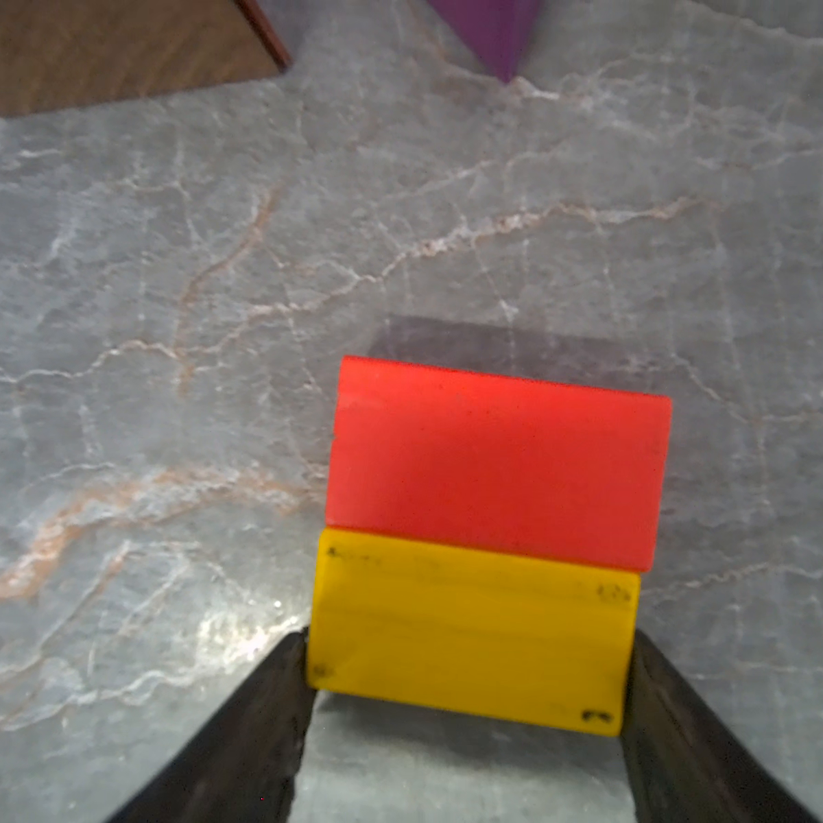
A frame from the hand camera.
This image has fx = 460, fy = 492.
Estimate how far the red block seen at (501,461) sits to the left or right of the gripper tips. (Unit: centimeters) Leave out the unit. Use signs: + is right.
0.7
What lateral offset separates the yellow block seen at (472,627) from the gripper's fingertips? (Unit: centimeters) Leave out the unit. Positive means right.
0.2
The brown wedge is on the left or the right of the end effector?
left
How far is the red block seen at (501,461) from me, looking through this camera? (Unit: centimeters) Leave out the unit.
8.0
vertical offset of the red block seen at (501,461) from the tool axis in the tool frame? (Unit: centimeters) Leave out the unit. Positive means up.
4.4
